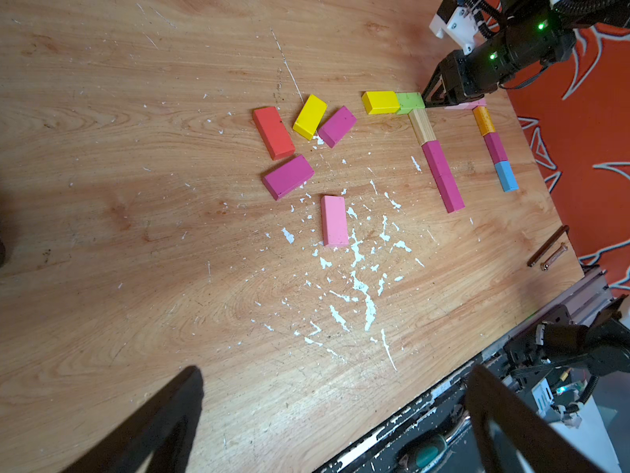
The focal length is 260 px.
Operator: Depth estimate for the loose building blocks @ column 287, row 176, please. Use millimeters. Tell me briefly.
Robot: 323 mm from the camera.
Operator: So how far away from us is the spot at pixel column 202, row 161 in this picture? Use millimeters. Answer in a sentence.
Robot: Its depth is about 306 mm.
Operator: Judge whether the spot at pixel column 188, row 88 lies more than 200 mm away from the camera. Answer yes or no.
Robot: Yes
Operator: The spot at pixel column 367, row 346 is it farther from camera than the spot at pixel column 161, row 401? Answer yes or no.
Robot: Yes
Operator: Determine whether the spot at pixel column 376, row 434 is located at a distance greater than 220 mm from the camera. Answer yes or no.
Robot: Yes
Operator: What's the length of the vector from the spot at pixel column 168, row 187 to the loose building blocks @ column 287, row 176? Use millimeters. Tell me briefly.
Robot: Around 127 mm, point to point.
